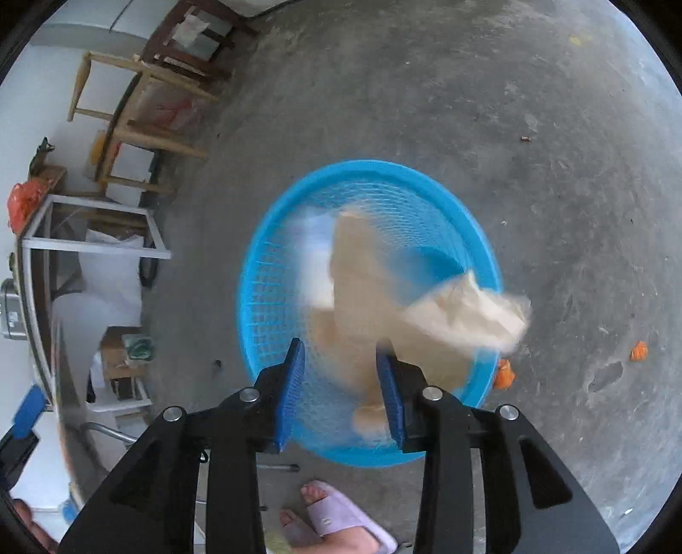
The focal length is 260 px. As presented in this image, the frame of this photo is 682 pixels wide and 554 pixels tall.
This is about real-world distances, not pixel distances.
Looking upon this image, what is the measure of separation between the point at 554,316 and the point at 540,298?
34 mm

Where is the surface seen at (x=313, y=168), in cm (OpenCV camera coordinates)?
(-5.1, -23.9, 50.8)

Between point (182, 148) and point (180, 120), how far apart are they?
1.562ft

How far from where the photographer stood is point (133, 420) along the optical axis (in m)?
1.38

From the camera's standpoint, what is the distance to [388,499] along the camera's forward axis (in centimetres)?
38.8

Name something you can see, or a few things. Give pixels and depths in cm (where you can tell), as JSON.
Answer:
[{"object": "crumpled brown paper", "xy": [464, 318]}, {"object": "basket", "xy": [264, 298], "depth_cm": 25.5}]

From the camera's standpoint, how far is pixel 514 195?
296mm

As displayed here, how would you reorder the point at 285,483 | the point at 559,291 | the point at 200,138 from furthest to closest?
the point at 200,138 → the point at 285,483 → the point at 559,291

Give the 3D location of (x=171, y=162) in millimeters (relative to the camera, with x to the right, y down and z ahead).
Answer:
(-904, -653, 1100)

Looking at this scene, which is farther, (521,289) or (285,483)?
(285,483)

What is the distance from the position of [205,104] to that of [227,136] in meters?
0.48

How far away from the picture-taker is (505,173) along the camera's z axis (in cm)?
30.1

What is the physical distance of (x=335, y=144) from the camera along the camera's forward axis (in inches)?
18.78

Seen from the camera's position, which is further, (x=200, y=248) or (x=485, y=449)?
(x=200, y=248)

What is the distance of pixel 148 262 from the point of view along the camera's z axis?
112.8cm

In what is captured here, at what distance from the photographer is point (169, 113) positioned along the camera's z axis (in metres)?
0.90

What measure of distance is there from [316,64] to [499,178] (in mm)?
571

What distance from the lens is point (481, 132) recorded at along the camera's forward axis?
316 mm
